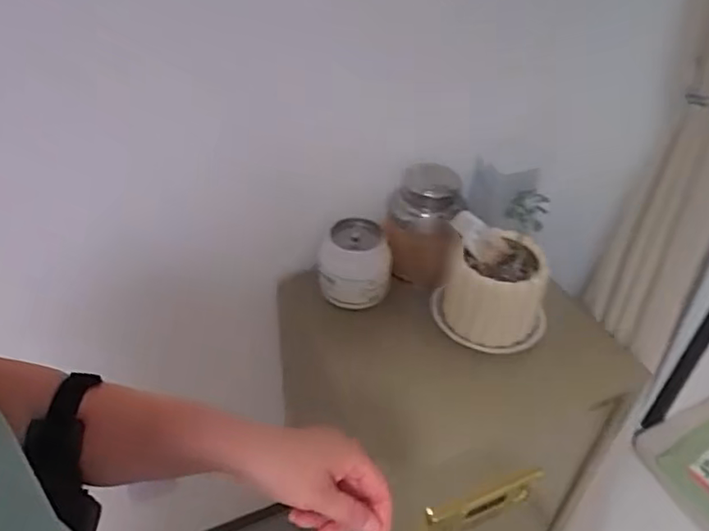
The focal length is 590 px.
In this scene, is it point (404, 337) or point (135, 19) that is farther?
point (404, 337)

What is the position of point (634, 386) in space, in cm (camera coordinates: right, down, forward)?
(41.2, 17.8, 86.5)

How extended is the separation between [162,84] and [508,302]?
20.77 inches

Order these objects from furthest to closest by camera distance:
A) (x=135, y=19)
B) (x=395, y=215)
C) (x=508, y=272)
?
(x=395, y=215) > (x=508, y=272) > (x=135, y=19)

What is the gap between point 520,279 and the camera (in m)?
0.818

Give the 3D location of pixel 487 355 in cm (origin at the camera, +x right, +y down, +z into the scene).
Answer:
(20.2, 13.6, 89.0)

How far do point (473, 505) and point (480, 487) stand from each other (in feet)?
0.140

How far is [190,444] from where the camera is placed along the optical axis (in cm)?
44.0

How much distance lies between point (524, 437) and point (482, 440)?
0.066 meters

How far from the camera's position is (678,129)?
73.8cm

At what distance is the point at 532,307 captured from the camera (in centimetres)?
82.8

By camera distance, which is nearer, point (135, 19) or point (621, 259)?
point (135, 19)

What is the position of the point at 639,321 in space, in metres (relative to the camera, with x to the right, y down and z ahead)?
(0.461, 0.091, 0.950)

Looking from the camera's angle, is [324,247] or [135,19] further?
[324,247]

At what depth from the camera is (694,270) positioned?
0.873 m

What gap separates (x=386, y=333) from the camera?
912mm

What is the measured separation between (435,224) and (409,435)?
12.61 inches

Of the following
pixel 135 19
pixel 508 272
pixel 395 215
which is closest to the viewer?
pixel 135 19

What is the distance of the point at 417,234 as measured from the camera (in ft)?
2.996

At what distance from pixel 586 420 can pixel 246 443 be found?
0.618 m

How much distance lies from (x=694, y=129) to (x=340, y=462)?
0.602 metres

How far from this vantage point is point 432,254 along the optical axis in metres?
0.910

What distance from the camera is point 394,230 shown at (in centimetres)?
93.6
